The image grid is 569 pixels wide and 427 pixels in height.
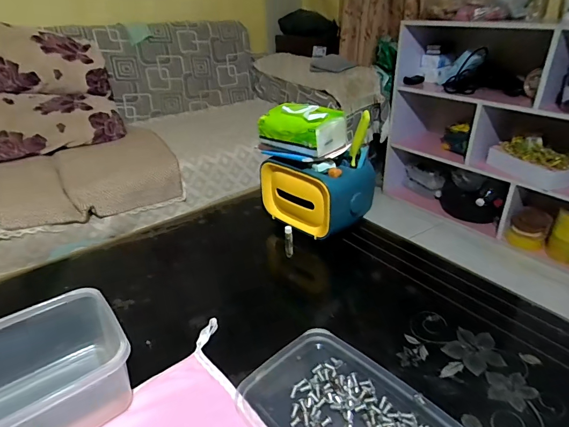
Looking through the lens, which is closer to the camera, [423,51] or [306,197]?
[306,197]

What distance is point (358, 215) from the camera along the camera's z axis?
74.3 cm

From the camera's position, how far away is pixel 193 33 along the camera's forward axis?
204.5 centimetres

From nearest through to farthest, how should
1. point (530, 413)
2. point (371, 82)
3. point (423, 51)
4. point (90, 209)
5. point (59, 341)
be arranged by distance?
point (530, 413), point (59, 341), point (90, 209), point (371, 82), point (423, 51)

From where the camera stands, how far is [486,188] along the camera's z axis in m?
2.22

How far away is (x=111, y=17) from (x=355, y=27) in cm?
150.1

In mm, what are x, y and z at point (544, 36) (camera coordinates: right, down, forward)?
(1447, -987, 2100)

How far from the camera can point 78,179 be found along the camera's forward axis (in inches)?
48.32

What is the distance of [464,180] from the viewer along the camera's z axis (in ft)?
7.42

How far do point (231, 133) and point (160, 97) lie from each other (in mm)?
535

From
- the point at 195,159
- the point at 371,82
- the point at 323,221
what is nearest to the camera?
the point at 323,221

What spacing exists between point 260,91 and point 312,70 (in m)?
0.39

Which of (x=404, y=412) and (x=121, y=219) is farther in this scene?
(x=121, y=219)

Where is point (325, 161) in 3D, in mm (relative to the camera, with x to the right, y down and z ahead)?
(75, -96, 699)

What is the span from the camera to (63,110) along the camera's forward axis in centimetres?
145.7

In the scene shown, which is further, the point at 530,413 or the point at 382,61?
the point at 382,61

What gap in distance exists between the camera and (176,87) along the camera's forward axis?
2.03 meters

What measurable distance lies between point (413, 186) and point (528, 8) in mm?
1087

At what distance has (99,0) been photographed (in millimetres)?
1947

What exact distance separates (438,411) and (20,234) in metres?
1.11

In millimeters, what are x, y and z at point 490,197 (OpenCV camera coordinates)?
(1250, -96, 2293)

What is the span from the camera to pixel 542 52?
2108 mm

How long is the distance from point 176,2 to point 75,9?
0.57 metres
